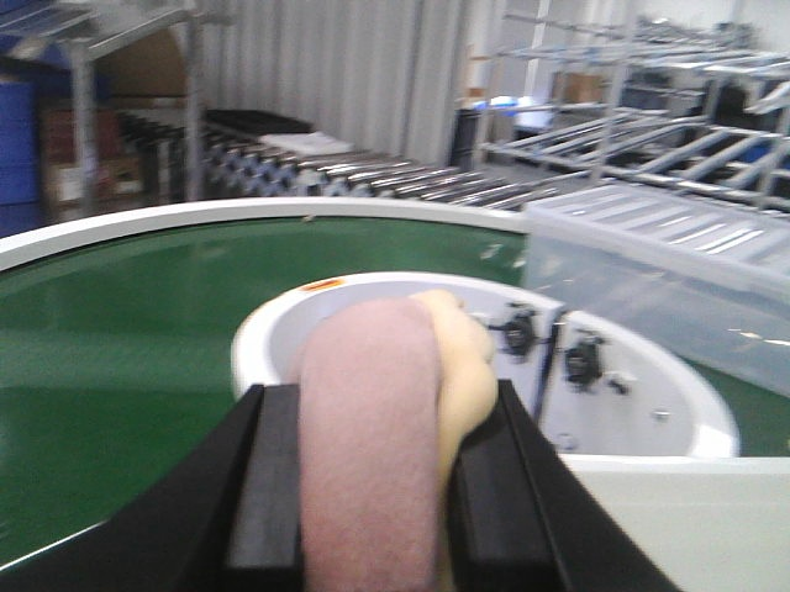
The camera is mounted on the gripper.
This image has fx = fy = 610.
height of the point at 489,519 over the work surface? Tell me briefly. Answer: It's 0.369 meters up.
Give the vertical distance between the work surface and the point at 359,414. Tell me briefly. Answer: It's 0.369 meters up.
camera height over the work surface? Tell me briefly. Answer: The camera is at 0.434 meters.
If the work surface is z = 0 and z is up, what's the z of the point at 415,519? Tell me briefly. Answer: It's 0.358 meters up.
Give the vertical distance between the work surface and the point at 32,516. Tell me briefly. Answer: Its height is 0.000 meters.
